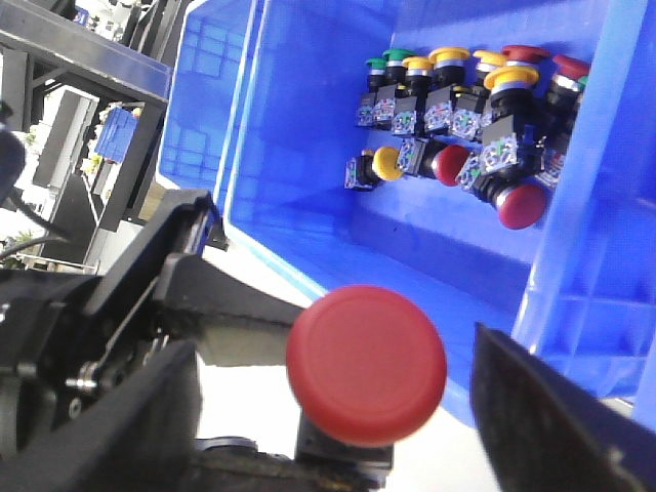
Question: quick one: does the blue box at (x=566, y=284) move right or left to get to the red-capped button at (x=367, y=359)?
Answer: left

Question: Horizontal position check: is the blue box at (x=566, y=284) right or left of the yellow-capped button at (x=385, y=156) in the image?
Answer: right

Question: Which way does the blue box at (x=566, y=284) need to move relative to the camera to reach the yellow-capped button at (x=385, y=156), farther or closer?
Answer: farther

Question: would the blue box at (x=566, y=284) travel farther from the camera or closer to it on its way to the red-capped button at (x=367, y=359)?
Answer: closer

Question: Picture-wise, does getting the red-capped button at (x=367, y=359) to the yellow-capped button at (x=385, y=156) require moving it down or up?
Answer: up

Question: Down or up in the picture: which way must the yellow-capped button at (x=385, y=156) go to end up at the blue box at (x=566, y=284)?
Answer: down

